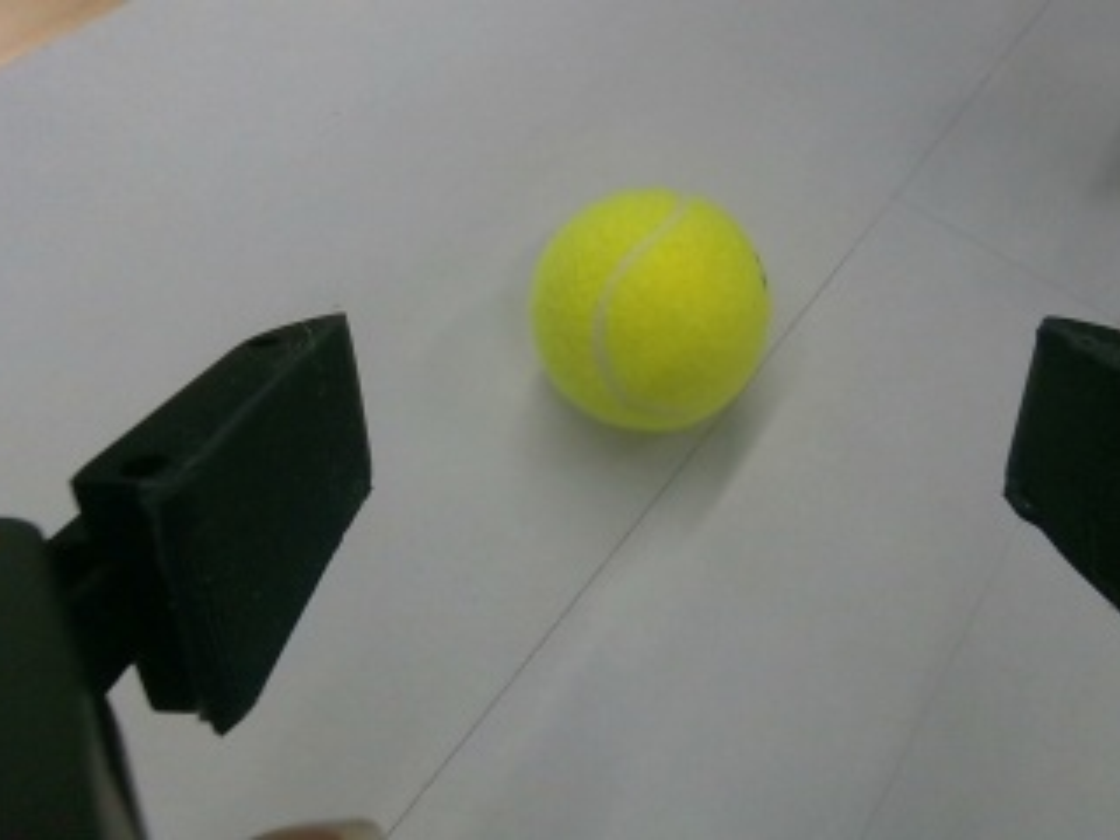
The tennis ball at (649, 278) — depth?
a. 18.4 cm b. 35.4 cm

a

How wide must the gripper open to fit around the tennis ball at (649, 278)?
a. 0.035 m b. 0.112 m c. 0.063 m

c

